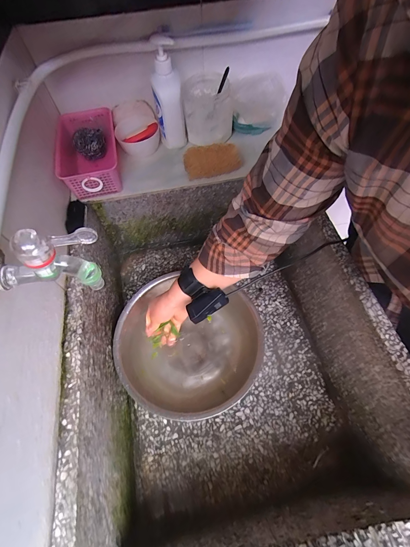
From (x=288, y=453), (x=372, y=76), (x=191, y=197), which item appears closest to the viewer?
(x=372, y=76)

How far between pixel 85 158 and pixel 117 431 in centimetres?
53.1

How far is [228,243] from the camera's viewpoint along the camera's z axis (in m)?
0.398

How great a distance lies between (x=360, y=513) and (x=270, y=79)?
74.5 centimetres

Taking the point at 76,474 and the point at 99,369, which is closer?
the point at 76,474

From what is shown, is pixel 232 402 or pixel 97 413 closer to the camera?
pixel 97 413

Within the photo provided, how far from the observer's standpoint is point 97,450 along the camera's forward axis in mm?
370

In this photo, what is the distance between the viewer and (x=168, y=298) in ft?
1.574

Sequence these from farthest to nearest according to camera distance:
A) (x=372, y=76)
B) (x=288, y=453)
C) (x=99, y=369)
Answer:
(x=288, y=453) → (x=99, y=369) → (x=372, y=76)

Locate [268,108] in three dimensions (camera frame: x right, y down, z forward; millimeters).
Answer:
(133, -346, 549)

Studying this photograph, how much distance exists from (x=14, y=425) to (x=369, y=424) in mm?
518

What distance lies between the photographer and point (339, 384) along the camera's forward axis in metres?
0.510

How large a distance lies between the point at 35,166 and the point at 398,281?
0.530 m

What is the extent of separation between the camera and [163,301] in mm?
486

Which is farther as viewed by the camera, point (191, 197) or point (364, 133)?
point (191, 197)

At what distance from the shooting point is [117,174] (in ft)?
1.607

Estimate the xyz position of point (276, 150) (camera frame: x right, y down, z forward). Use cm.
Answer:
(7.9, -13.5, 28.8)

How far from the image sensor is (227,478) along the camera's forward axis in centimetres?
47.8

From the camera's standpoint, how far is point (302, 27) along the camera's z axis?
51.4 cm

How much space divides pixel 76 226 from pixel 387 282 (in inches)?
20.12

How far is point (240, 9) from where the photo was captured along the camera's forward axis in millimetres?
485

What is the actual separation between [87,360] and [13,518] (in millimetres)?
181

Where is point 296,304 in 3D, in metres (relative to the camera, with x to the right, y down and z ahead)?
(0.221, 0.075, 0.631)
